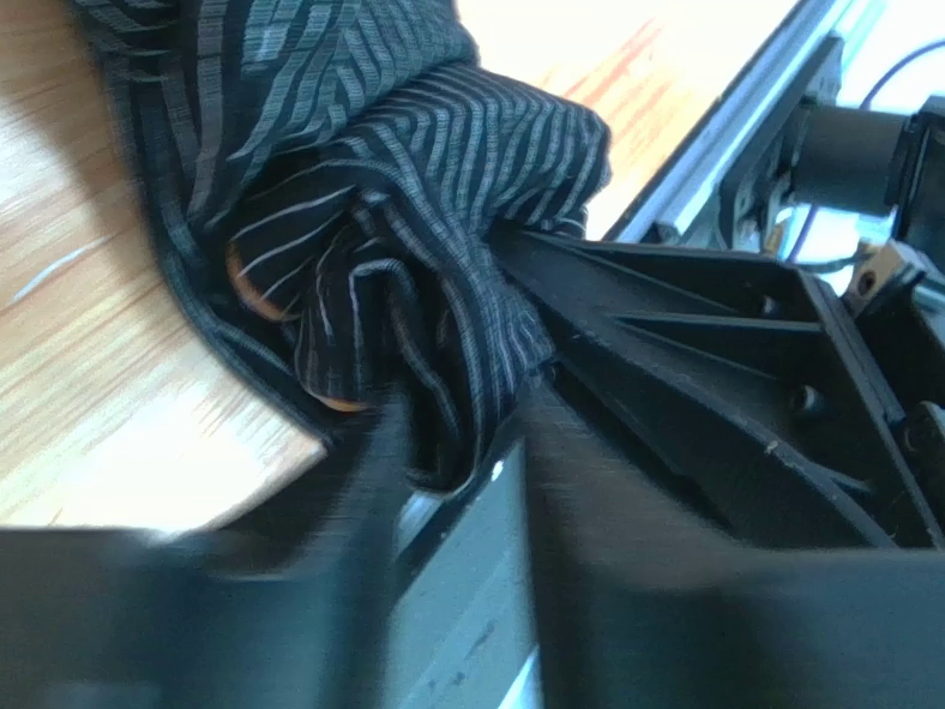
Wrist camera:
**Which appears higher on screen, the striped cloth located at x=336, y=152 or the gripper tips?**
The striped cloth located at x=336, y=152 is higher in the photo.

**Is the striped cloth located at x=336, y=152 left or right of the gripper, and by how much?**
The lateral offset of the striped cloth located at x=336, y=152 from the gripper fingertips is 0.023m to the left.

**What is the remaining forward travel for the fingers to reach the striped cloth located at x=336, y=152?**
Moving straight along its axis, the tool tip reaches the level of the striped cloth located at x=336, y=152 after 0.028m.

